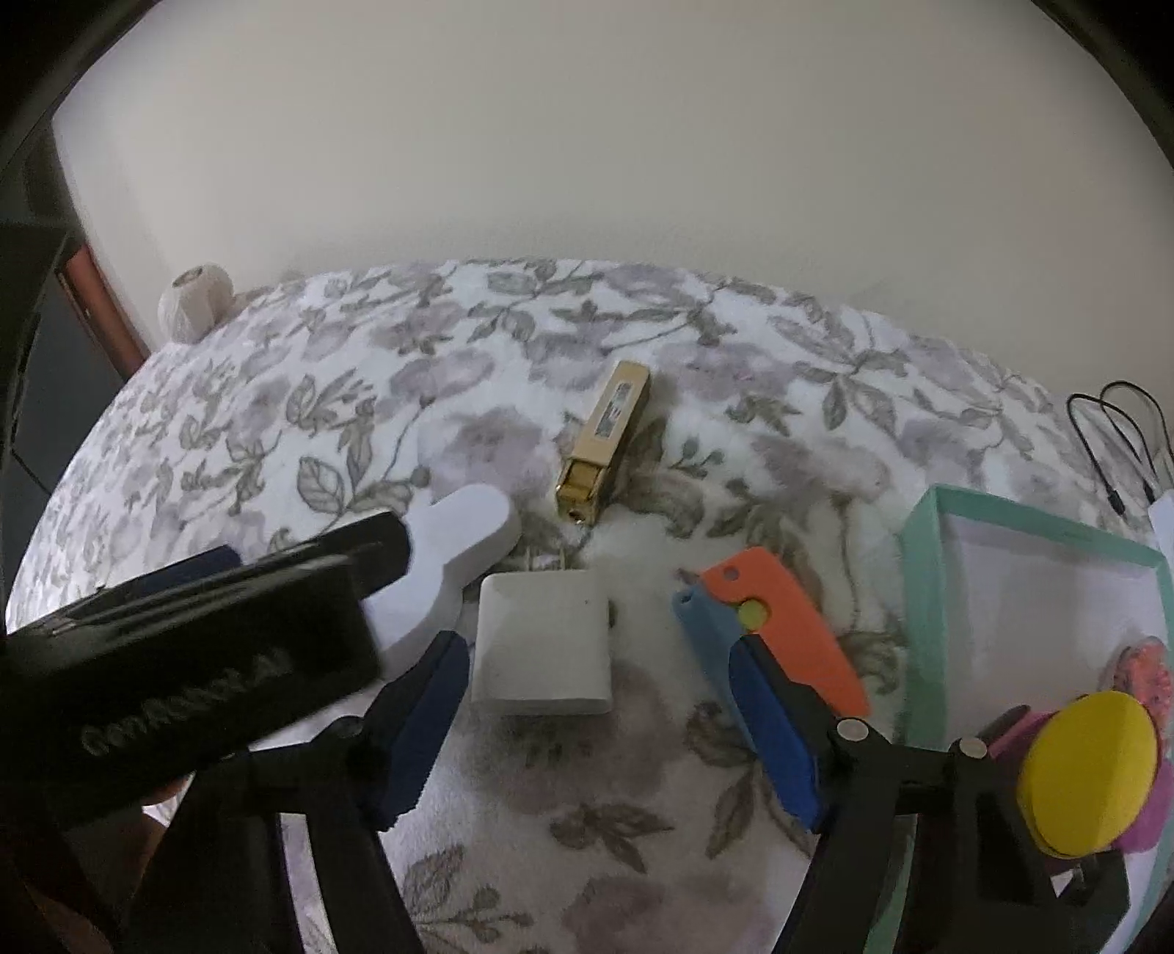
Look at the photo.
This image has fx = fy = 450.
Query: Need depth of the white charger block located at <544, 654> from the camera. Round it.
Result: ~12 cm
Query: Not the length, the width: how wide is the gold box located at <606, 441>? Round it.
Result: ~2 cm
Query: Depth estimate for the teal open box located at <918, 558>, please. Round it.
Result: ~14 cm
